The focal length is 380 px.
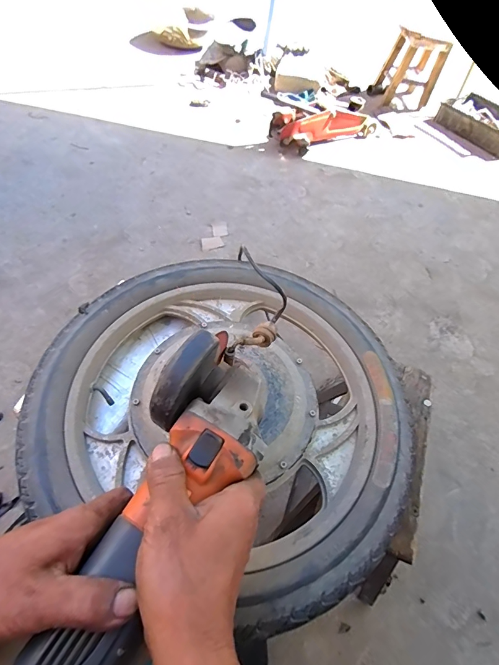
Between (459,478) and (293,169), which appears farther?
(293,169)

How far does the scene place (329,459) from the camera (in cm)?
44.0

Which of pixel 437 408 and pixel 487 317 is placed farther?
pixel 487 317

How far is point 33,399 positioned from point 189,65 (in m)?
1.693

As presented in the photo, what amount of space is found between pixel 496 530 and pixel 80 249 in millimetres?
1068

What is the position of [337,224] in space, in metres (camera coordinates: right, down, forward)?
(0.256, -0.313, 1.091)

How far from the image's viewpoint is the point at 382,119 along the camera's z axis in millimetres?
1435

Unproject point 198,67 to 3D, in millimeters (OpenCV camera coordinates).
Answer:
(-213, -1108, 1573)

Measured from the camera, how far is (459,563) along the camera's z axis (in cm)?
64.3

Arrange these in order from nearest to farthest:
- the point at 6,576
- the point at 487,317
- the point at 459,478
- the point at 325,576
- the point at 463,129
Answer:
the point at 6,576, the point at 325,576, the point at 459,478, the point at 487,317, the point at 463,129

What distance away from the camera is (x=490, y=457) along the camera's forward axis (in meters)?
0.744

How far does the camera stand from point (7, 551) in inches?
9.28

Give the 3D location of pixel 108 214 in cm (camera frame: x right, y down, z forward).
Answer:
(-38.8, -32.5, 103.8)

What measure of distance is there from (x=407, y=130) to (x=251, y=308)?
4.122 ft

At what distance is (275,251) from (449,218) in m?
0.562

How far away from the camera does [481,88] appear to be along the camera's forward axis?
4.639 feet

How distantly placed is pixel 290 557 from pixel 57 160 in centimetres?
125.6

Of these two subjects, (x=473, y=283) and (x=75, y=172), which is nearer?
(x=473, y=283)

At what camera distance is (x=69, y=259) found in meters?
0.926

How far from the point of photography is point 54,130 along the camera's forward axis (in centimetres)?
124.9

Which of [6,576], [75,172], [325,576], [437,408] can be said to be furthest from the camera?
[75,172]

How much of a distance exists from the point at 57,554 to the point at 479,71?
1.838m

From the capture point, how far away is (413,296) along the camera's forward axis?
961 mm
